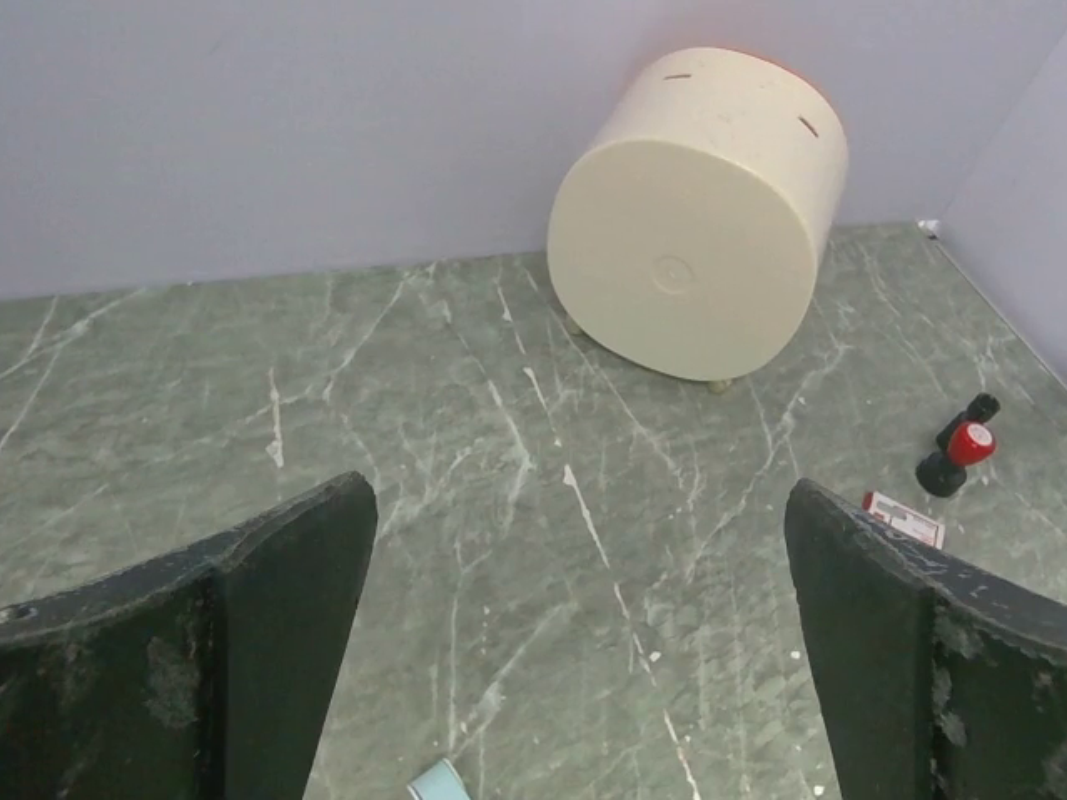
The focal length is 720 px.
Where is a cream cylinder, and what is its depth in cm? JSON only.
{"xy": [695, 226], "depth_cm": 55.9}
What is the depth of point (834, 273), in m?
0.875
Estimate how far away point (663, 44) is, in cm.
65.6
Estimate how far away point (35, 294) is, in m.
0.624
